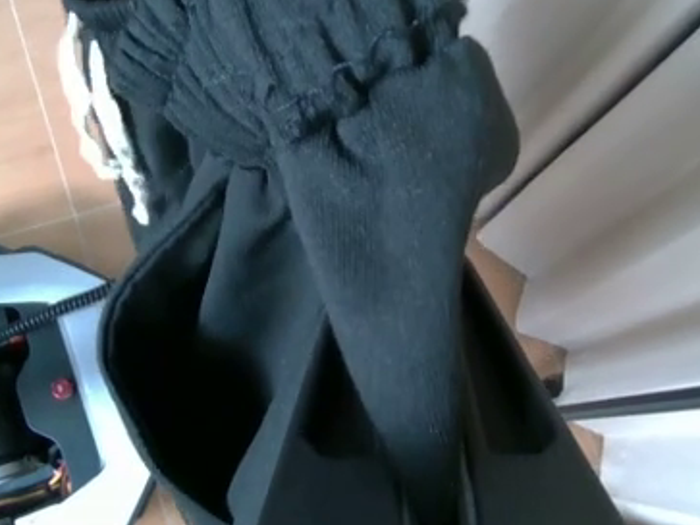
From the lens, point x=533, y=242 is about 47 inches away.
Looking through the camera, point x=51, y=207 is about 47 inches away.
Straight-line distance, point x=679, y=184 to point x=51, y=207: 42 inches.
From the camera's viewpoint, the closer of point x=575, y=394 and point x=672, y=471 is point x=672, y=471.
